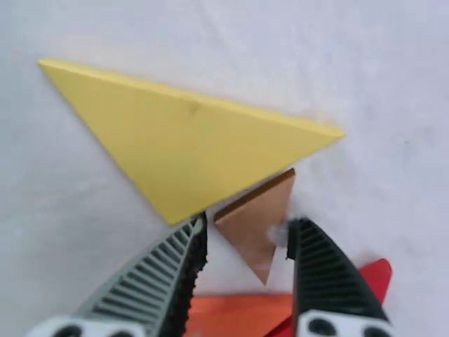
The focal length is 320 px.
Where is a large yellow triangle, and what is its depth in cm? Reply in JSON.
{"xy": [182, 151], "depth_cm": 11.0}
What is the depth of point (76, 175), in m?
0.12
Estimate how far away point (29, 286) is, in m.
0.14
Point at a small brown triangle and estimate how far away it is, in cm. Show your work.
Position in the image: (255, 222)
Opposite edges: (222, 210), (277, 226)
Apparent span = √((277 - 222)² + (226 - 210)²) = 57 px
Real span ≈ 2.3 cm
Distance = focal length · real span / apparent span = 320 · 2.3 / 57 = 12.9 cm
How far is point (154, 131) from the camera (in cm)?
10.8
